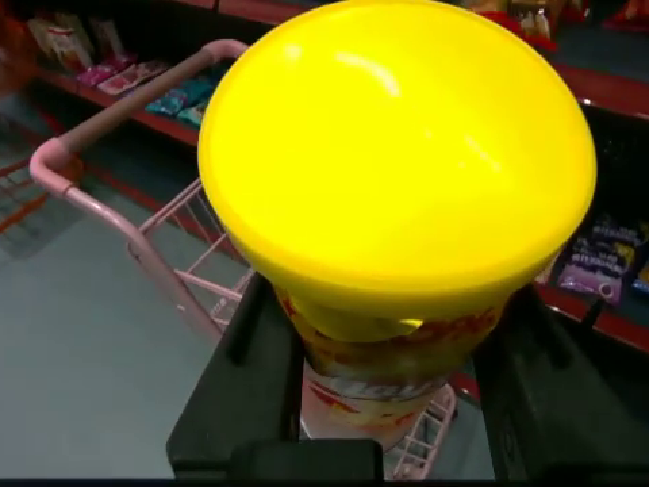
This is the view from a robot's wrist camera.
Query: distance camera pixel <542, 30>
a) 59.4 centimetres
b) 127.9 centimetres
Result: a
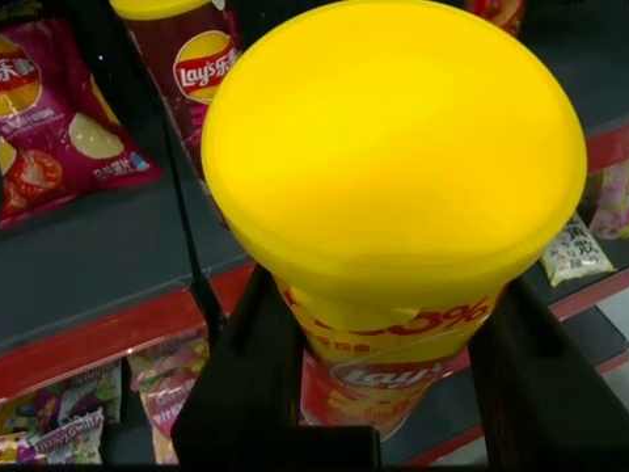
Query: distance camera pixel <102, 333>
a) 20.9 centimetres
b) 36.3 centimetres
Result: b
